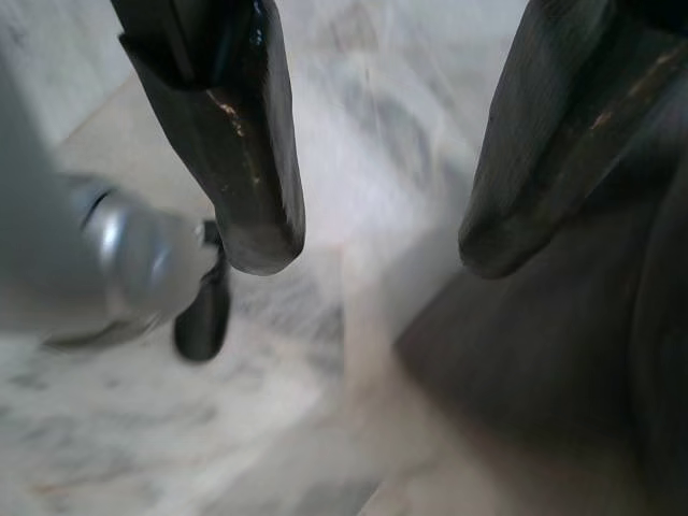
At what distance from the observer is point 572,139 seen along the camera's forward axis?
0.197 ft

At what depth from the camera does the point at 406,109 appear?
689 mm

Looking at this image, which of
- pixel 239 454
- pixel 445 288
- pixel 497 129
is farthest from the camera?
pixel 445 288

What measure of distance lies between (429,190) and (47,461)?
0.63 m

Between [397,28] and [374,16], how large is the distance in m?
0.04

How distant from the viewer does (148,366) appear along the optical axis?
551mm

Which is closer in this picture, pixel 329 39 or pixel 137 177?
pixel 137 177

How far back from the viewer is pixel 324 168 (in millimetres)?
643

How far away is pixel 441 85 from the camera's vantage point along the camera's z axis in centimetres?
71.1

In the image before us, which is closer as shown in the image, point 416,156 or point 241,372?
point 241,372

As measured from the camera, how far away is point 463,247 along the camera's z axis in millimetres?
102

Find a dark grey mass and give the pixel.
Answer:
(536, 366)

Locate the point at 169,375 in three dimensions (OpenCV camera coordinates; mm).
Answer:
(-235, 147, 554)

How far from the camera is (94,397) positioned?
20.98 inches

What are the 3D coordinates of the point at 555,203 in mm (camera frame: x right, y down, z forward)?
(34, -10, 69)

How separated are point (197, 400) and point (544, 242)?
562 millimetres

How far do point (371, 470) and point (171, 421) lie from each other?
277 mm

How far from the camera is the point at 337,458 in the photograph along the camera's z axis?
581mm
